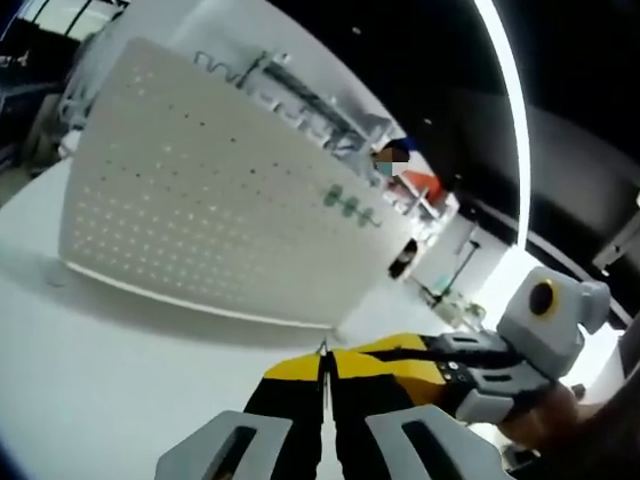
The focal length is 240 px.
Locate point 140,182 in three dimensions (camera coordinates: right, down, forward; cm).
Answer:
(-25.2, -8.0, 26.5)

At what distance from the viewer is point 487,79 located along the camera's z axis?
1.549 metres

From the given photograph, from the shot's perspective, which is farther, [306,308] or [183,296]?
[306,308]

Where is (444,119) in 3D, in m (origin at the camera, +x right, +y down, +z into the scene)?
(1.642, -1.600, 2.634)

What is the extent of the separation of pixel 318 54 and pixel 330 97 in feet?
2.511

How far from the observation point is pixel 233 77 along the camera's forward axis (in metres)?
2.094

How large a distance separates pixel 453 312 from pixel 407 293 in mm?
1440

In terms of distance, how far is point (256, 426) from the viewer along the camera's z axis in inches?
1.99

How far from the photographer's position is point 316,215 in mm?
441

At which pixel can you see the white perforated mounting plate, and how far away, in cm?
(199, 192), 32.0 cm

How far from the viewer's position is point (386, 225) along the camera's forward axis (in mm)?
553

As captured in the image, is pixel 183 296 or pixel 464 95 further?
pixel 464 95

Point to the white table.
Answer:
(79, 369)

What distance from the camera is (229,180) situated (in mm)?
332

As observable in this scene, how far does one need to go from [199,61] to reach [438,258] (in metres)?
5.274

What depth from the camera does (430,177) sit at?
4.250 m

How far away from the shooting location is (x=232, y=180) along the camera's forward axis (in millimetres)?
335

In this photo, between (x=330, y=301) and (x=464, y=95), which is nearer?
(x=330, y=301)

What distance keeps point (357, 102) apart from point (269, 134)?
3138 mm
